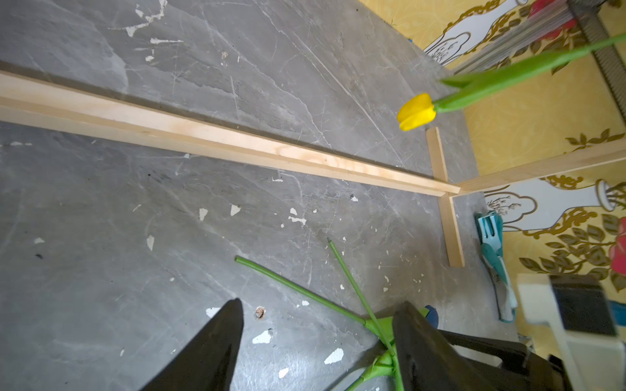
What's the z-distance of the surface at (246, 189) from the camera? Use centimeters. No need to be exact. ~23 centimeters
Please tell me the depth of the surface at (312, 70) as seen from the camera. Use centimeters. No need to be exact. ~33 centimeters
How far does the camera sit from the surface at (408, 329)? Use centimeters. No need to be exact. ~8 centimeters
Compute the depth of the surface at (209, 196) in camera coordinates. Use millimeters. ~209 millimeters
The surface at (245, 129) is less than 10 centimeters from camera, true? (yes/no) no
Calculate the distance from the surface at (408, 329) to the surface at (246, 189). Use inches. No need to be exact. ~7 inches
